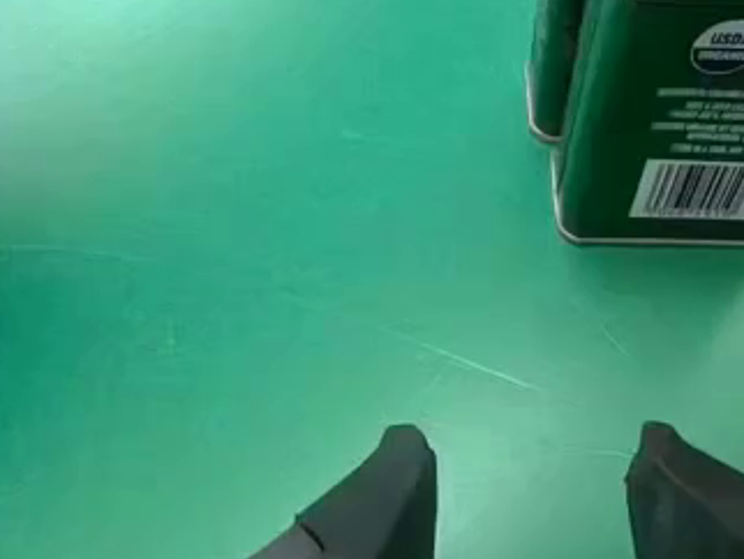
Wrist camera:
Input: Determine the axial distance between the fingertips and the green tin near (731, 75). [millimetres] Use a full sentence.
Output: Along the gripper's pointing direction, the green tin near (731, 75) lies ahead of the fingertips by 53 millimetres.
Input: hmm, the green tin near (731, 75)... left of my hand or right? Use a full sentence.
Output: Relative to the gripper, the green tin near (731, 75) is on the right.
